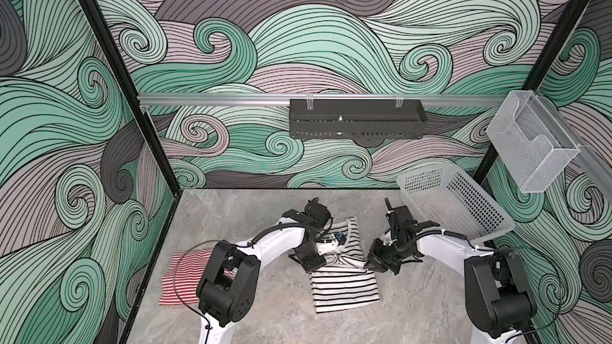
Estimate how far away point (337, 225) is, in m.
1.126
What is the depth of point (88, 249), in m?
0.795
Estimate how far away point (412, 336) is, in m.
0.872
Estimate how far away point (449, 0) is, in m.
0.784
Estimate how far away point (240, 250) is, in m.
0.573
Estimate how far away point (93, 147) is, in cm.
81.1
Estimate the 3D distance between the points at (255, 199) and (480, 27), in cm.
88.4
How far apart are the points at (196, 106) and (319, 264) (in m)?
0.646
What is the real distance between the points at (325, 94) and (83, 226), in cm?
76.2
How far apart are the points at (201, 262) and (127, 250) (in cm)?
22.5
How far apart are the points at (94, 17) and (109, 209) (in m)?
0.489
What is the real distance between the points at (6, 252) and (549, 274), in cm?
128.5
